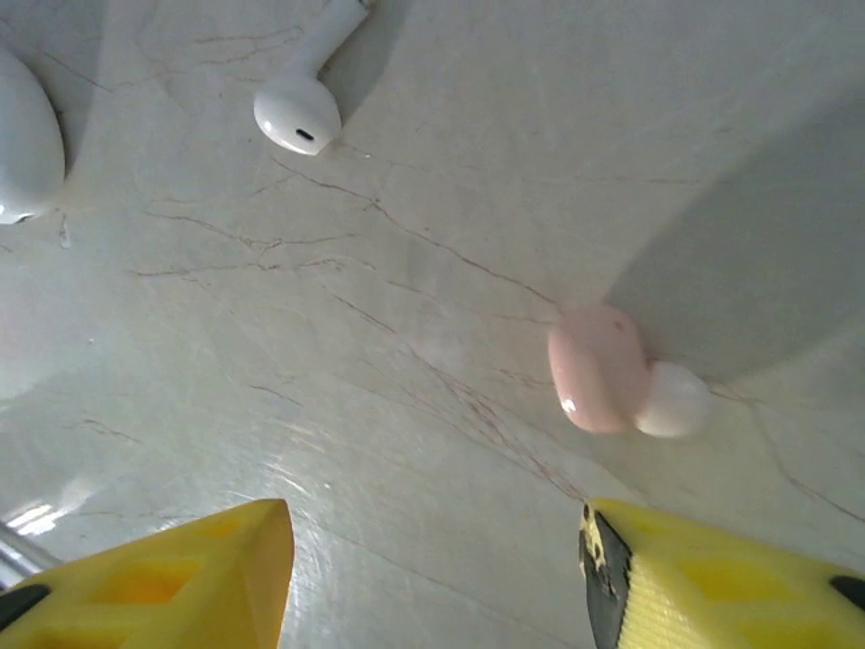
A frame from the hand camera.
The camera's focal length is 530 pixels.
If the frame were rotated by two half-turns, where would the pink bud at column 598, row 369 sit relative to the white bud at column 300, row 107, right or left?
right
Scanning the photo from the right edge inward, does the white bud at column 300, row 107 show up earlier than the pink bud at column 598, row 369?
no
